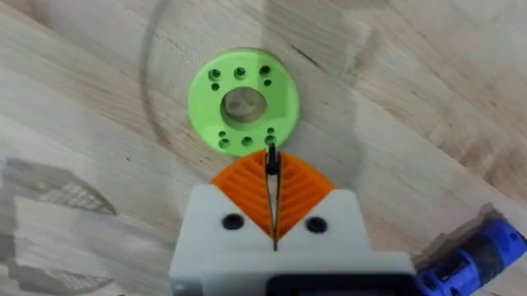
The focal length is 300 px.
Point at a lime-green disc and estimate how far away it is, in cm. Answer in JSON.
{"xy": [244, 69], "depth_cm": 23.1}
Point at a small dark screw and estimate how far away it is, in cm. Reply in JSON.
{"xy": [233, 221], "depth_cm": 14.4}
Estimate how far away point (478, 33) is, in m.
0.238
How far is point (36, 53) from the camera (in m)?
0.233
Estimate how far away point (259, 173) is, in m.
0.176
